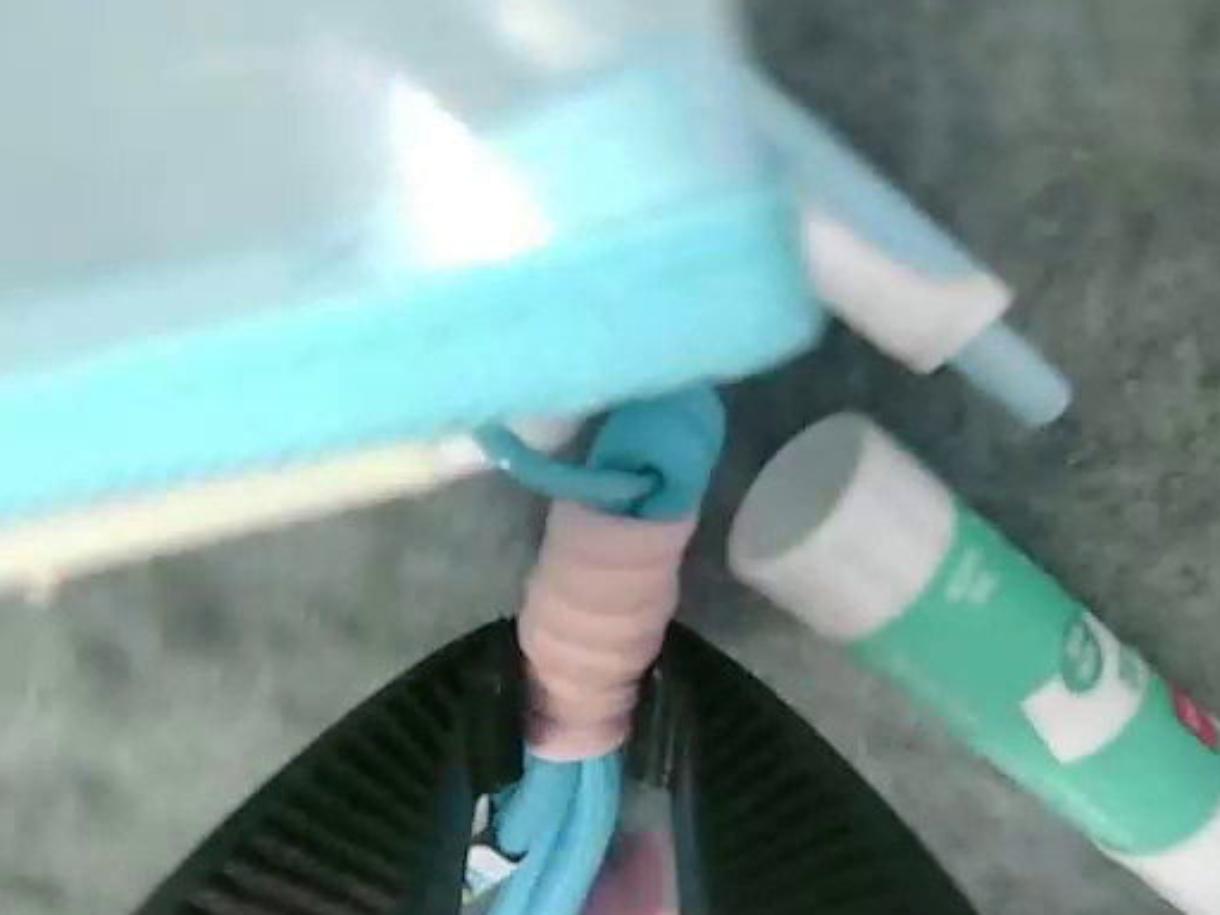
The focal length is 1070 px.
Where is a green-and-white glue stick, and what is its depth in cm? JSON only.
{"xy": [1032, 665], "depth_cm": 10.7}
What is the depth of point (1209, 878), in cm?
12.1
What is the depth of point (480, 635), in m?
0.123
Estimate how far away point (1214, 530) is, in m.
0.119
